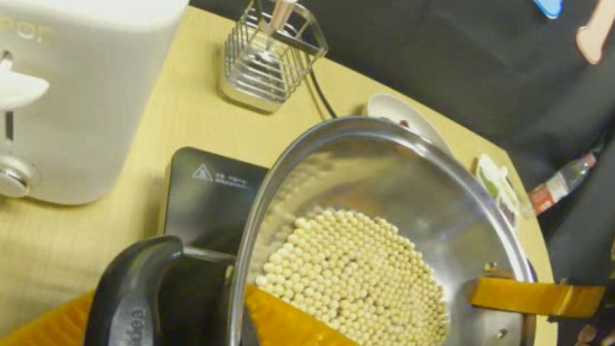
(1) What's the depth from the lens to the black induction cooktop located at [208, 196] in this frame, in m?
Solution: 0.221 m.
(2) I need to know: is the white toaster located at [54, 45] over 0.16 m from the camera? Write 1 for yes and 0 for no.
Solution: 0
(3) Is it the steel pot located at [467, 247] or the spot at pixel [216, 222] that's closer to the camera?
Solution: The spot at pixel [216, 222].
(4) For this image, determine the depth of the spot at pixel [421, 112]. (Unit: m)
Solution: 0.712 m.
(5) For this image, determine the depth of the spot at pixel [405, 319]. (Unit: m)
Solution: 0.237 m.
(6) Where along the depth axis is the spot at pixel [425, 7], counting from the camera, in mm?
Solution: 580 mm.
